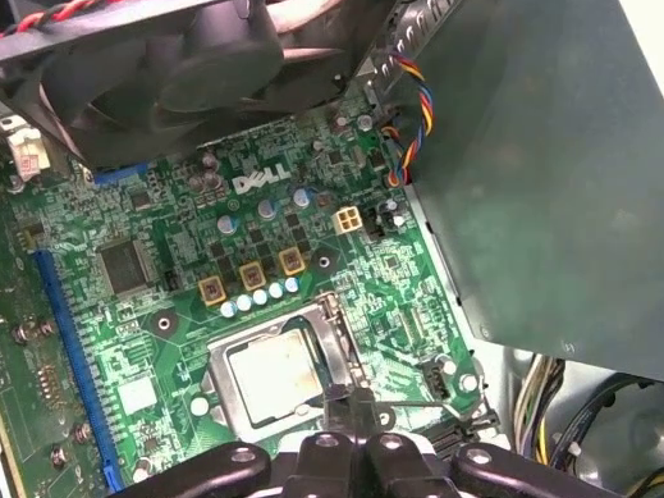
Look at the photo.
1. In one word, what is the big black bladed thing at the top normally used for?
Cooling
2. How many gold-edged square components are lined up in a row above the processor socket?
Three
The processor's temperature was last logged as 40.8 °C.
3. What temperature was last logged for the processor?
40.8 °C
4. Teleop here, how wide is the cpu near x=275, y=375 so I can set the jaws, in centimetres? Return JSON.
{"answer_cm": 3.4}
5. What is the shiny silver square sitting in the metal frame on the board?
A computer processor (CPU)
